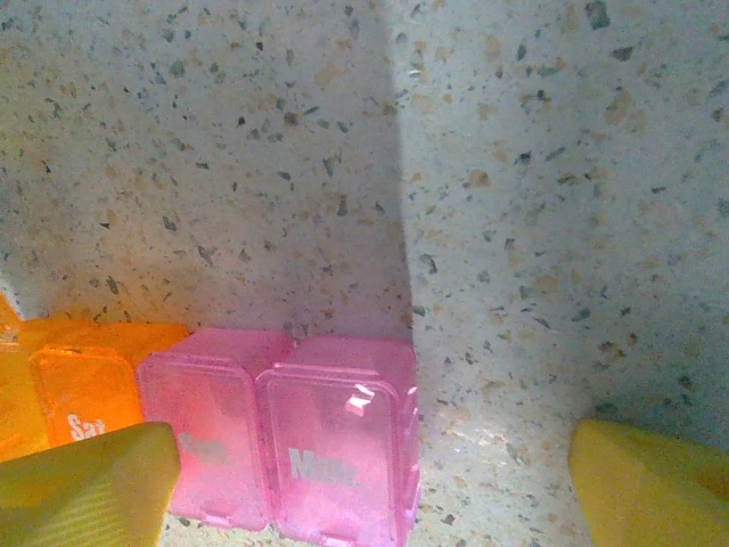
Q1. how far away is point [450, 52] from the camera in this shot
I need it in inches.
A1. Around 3.2 in.

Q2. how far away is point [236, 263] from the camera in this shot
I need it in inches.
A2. Around 4.2 in.

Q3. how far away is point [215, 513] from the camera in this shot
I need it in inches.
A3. Around 3.8 in.

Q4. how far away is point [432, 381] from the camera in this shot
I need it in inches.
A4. Around 3.9 in.

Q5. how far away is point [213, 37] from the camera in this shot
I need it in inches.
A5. Around 3.7 in.

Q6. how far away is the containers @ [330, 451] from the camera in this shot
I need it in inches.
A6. Around 3.3 in.

